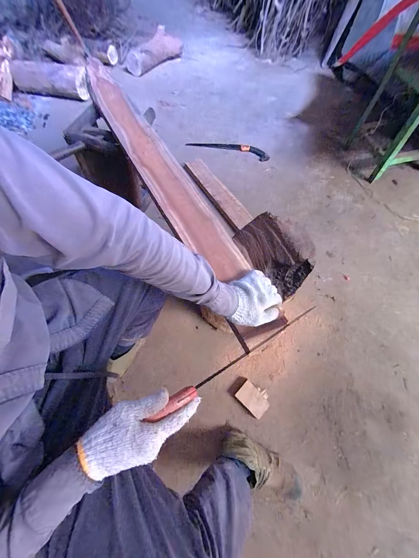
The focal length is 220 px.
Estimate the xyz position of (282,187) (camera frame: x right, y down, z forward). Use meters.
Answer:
(0.437, -0.551, 1.308)

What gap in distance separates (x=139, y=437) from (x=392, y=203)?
5.385 feet

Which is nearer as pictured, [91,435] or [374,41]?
[91,435]

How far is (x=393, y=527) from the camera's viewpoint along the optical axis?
2.220 feet

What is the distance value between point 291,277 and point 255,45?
2.436 meters

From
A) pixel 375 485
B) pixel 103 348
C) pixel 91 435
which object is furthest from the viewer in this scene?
pixel 375 485

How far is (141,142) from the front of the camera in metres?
0.757

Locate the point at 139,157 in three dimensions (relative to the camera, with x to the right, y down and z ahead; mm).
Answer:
(-236, -410, 732)

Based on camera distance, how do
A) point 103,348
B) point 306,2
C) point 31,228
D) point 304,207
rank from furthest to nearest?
point 306,2 → point 304,207 → point 103,348 → point 31,228

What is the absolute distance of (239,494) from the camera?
52.6 cm

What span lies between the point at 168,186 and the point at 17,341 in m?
0.547

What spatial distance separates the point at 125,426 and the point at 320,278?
0.982 metres

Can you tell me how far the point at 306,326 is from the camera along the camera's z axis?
92.2cm

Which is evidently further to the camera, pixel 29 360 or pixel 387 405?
pixel 387 405

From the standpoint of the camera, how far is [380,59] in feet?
4.655

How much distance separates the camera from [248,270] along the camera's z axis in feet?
1.812

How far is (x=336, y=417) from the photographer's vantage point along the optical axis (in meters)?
0.799

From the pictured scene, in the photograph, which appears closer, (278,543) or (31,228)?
(31,228)

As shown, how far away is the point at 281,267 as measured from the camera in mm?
647

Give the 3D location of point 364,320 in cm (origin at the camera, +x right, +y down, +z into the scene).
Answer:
(68.7, 18.6, 96.1)

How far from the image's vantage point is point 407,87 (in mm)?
1192

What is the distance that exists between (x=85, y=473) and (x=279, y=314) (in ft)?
1.406

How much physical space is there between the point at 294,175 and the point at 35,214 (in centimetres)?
147.6
